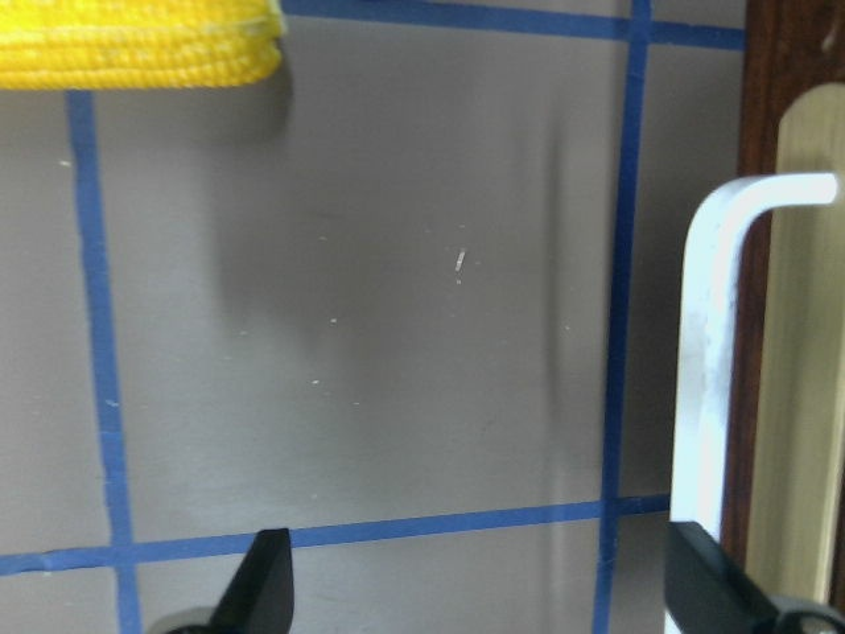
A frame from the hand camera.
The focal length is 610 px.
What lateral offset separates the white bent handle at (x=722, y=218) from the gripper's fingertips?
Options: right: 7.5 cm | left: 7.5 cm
right: 7.5 cm

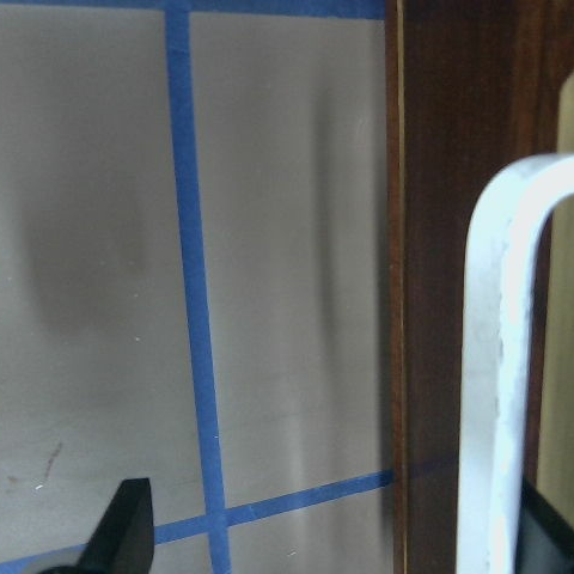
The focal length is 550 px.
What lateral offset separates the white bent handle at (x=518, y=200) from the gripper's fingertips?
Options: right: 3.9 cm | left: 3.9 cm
right: 3.9 cm

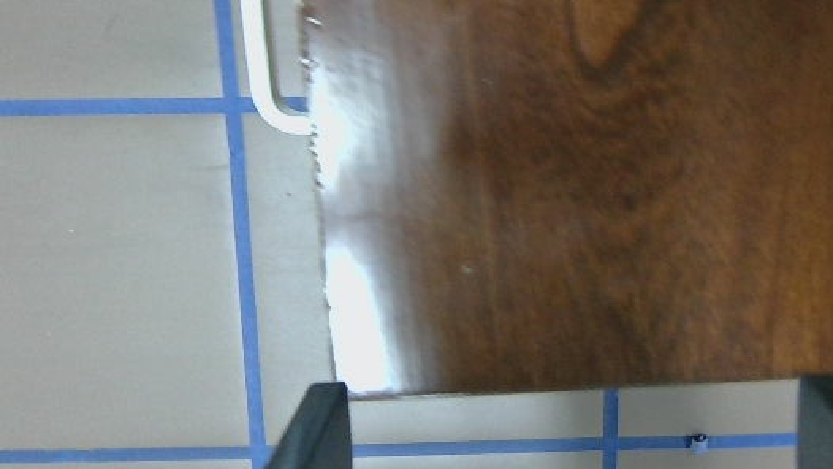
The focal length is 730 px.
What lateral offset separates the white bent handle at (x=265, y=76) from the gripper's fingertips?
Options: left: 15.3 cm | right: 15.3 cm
left: 15.3 cm

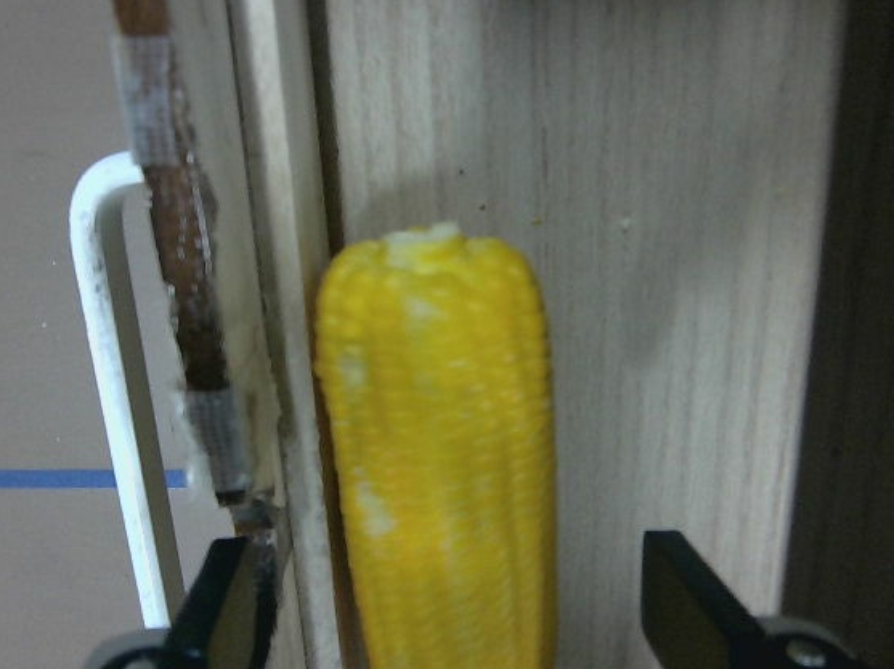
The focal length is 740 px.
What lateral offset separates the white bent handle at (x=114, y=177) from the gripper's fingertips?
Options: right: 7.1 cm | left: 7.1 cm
left: 7.1 cm

